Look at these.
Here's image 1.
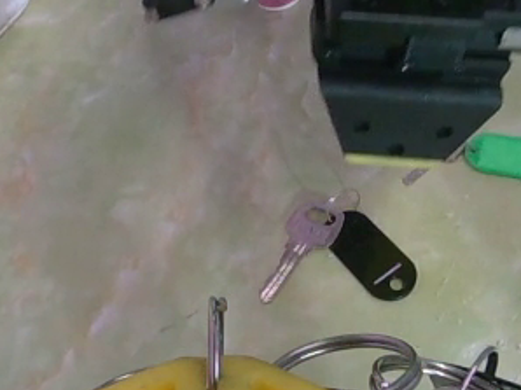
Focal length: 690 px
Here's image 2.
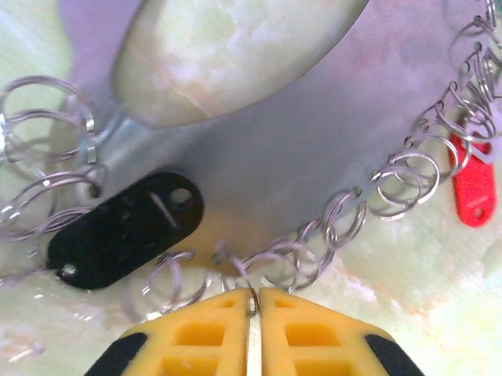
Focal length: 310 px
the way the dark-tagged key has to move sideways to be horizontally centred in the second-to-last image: left.
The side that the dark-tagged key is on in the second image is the left.
